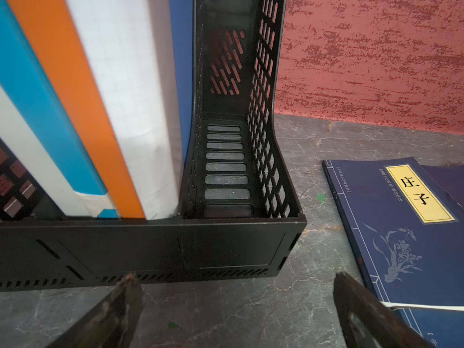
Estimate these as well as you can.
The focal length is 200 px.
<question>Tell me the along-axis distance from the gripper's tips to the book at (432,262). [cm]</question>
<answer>7.3cm or so.</answer>
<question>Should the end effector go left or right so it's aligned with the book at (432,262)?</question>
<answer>That's right.</answer>
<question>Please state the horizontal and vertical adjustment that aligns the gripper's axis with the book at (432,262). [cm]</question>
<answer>It's 19.5cm to the right and 7.6cm down.</answer>
